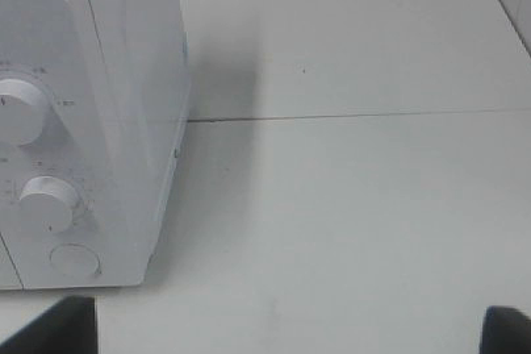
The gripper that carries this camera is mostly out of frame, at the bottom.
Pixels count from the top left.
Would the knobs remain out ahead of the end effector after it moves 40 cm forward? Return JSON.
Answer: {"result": false}
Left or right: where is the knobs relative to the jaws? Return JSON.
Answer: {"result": "left"}
